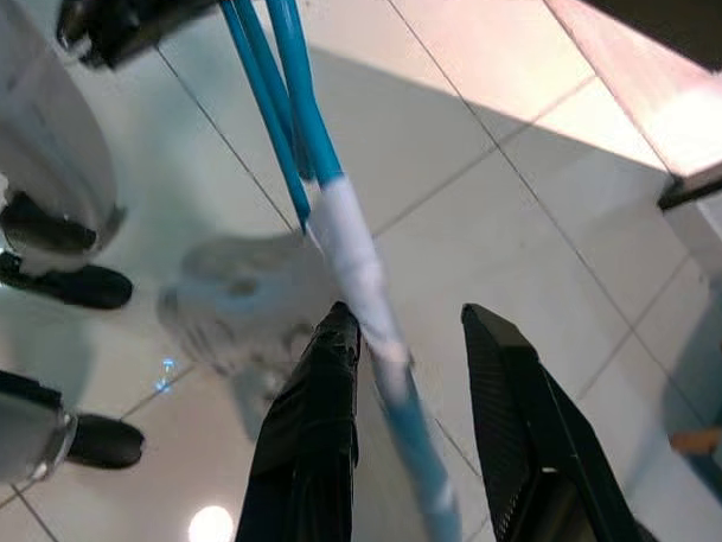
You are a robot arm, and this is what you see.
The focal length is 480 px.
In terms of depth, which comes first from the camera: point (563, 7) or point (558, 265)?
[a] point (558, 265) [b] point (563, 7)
a
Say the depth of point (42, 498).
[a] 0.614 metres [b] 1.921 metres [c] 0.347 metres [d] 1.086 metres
a
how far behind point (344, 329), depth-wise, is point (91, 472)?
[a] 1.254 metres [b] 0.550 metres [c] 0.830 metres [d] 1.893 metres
b
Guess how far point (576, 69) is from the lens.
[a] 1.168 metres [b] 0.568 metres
a
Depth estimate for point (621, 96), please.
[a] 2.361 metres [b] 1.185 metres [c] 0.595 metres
b
